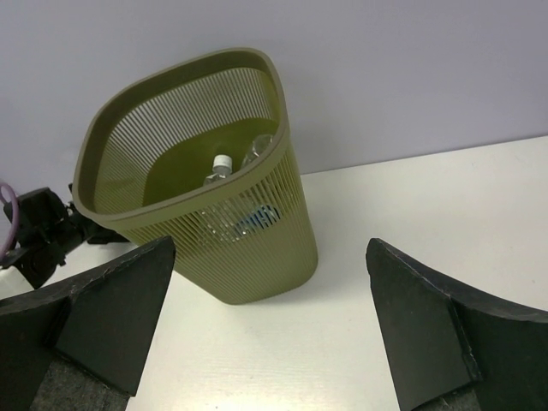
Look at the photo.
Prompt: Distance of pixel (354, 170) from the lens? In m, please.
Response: The camera's distance to pixel (354, 170) comes out to 0.660 m.

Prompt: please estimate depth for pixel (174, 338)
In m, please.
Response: The z-distance from the camera to pixel (174, 338) is 0.556 m.

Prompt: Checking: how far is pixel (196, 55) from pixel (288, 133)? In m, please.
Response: The actual distance between pixel (196, 55) and pixel (288, 133) is close to 0.255 m.

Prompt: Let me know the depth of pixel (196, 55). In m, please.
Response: The range from the camera to pixel (196, 55) is 0.500 m.

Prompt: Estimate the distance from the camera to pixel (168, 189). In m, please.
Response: The camera is separated from pixel (168, 189) by 0.536 m.

